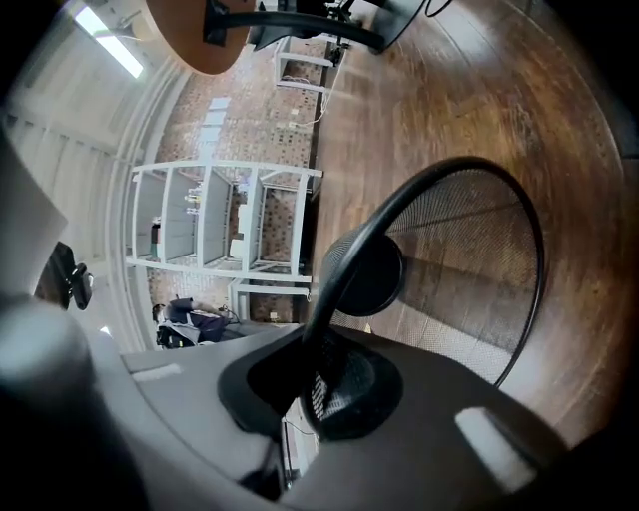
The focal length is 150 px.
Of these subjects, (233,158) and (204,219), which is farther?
(233,158)

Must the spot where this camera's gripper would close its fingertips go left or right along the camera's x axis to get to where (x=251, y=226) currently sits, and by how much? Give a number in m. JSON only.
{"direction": "left", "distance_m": 0.546}

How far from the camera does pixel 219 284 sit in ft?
5.604

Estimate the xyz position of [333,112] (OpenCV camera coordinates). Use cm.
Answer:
(13.0, -115.8, 97.7)

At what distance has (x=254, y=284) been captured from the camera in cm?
175.3

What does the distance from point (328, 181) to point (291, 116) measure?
4.768 ft

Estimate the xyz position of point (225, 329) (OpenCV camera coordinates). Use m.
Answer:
(-0.721, 0.602, 0.986)

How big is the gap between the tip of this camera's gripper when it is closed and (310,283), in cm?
132.8

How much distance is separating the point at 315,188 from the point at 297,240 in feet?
2.190

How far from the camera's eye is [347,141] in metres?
0.680

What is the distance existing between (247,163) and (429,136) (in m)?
1.274

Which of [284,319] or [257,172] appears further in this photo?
[284,319]

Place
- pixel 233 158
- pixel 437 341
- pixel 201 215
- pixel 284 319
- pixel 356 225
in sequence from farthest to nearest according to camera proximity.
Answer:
pixel 284 319, pixel 233 158, pixel 201 215, pixel 356 225, pixel 437 341

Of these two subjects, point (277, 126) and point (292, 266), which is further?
point (277, 126)

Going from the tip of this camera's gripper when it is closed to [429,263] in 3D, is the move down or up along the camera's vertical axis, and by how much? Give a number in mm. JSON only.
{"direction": "up", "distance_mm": 31}

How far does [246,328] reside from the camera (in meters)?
1.046

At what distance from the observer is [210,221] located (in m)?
1.204

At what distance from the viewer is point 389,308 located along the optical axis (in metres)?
0.344

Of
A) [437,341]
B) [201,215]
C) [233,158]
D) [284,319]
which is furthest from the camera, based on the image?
[284,319]

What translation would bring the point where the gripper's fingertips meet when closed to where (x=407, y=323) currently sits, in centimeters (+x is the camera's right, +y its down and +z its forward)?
(20.1, 10.2, 17.4)

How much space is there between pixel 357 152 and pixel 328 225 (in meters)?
0.461

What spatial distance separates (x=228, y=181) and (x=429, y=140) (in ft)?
5.954

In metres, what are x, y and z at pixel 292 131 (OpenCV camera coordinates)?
(-0.332, -1.537, 1.598)

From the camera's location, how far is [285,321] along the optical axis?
193.8 centimetres

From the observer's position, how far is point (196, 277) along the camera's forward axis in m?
1.632

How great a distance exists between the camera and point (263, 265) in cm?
159.9

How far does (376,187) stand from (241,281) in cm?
142.0
